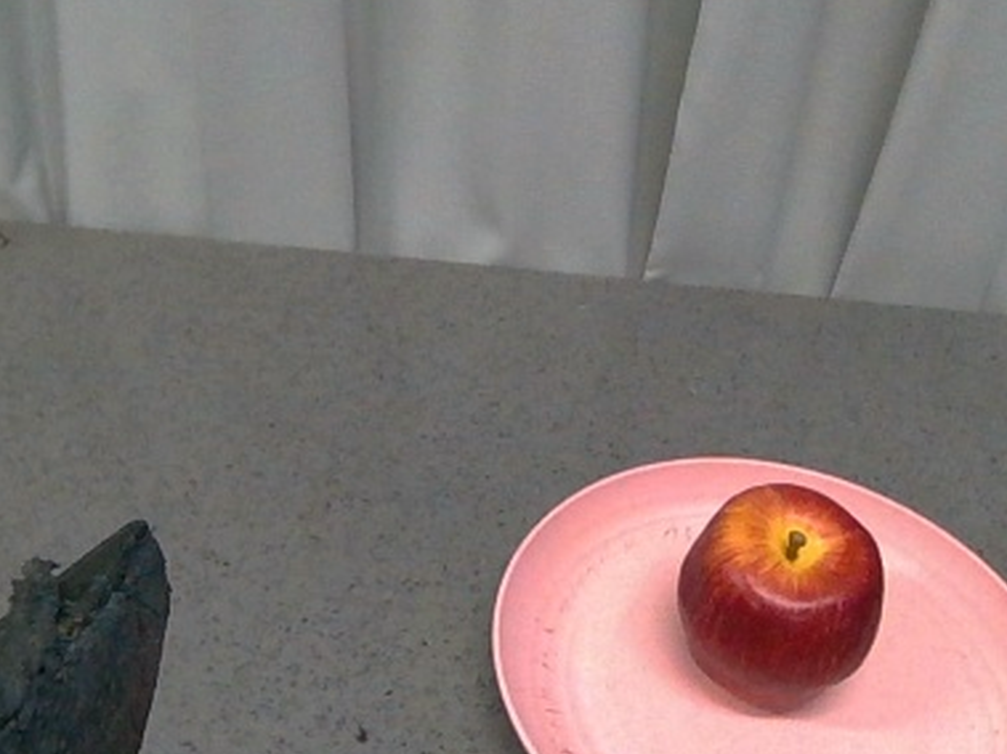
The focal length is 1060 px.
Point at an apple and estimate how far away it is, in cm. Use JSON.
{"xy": [779, 585], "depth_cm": 39.2}
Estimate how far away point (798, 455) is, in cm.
57.6
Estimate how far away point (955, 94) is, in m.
0.625
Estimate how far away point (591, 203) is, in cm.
70.6
